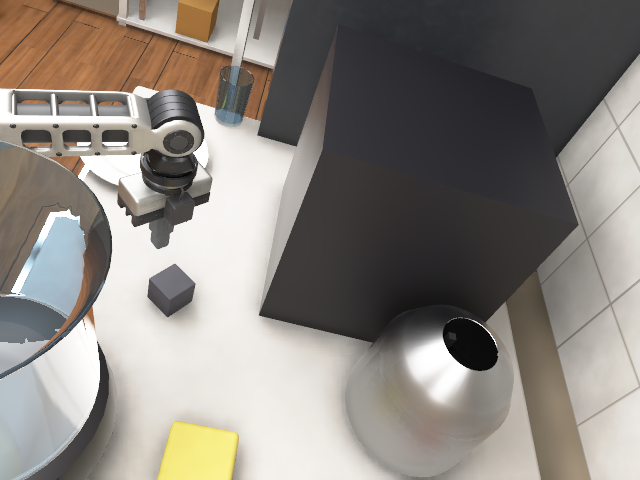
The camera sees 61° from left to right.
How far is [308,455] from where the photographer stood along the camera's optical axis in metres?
0.764

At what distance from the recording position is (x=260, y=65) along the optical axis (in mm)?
3091

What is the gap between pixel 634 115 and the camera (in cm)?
96.3

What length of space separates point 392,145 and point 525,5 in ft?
1.557

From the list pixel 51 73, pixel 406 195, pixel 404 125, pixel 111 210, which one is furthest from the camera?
pixel 51 73

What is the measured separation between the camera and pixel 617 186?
0.959 meters

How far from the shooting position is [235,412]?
2.536 feet

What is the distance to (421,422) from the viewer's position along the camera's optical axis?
68.6 centimetres

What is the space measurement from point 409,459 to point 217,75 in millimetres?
2553

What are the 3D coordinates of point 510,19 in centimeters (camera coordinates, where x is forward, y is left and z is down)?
(96.3, -33.8, -39.2)

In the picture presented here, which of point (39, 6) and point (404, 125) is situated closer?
point (404, 125)

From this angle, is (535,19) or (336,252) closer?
(336,252)

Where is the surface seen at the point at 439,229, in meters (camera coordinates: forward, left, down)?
(0.712, -0.157, -0.014)

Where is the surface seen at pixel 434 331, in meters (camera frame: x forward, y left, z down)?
(0.709, -0.150, 0.120)

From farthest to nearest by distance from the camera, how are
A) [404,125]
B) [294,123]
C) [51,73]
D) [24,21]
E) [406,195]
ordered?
[24,21] > [51,73] > [294,123] > [404,125] > [406,195]

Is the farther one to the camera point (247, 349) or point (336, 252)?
point (247, 349)

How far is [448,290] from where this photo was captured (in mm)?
802

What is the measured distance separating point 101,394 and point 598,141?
3.168 feet

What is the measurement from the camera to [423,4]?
95.6 cm

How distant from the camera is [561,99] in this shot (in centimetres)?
107.1

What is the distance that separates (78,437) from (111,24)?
111.79 inches

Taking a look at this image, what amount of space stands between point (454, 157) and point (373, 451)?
426mm

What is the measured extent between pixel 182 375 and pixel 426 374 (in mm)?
350
